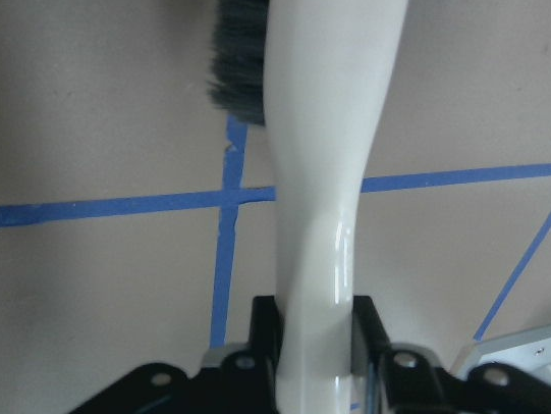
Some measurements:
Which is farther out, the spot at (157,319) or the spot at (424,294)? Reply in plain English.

I think the spot at (424,294).

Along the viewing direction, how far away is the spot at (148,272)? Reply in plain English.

Depth: 0.250 metres.

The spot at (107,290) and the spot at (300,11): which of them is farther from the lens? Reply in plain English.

The spot at (107,290) is the more distant one.

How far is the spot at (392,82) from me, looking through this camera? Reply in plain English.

Roughly 0.227 metres.

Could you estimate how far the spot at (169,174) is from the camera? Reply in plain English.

The spot at (169,174) sits about 0.218 metres away.

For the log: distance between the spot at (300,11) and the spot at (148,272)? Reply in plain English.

Just about 0.170 metres.

